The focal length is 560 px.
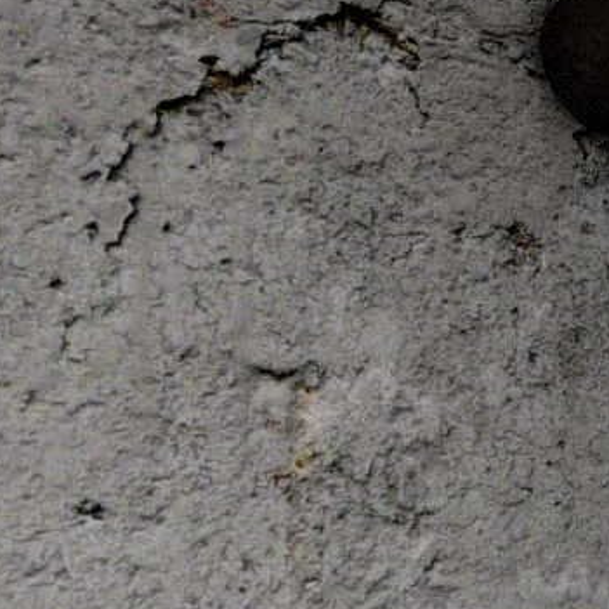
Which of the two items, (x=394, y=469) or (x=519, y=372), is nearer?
(x=394, y=469)

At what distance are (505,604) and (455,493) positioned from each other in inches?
13.9

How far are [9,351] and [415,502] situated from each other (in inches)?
42.9

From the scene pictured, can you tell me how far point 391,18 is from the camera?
5.82 ft

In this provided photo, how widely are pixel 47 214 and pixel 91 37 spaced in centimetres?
49

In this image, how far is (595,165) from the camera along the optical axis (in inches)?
74.8

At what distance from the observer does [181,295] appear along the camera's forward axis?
4.85ft

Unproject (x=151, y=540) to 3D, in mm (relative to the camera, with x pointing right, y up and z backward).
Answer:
(-346, -553, -1378)

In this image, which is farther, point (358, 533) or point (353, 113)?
point (353, 113)

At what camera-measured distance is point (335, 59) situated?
5.57 ft

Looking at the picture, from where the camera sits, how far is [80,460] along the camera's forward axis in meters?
1.37

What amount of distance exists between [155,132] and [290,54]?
0.48 meters

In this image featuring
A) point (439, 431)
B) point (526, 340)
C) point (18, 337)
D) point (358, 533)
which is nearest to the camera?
point (18, 337)

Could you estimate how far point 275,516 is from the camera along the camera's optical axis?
4.76 feet

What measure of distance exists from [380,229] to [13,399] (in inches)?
40.3

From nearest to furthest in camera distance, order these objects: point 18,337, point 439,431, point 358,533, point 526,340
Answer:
point 18,337, point 358,533, point 439,431, point 526,340

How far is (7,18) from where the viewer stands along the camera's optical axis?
1.49 m

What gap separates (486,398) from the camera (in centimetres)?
165

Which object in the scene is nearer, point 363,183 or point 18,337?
point 18,337

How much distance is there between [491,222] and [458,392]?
568 mm

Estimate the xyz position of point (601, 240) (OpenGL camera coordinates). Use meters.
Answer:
(1.06, 0.23, -1.85)

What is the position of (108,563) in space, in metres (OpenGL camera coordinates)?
(-0.43, -0.59, -1.35)

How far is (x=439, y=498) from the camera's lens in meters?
1.56
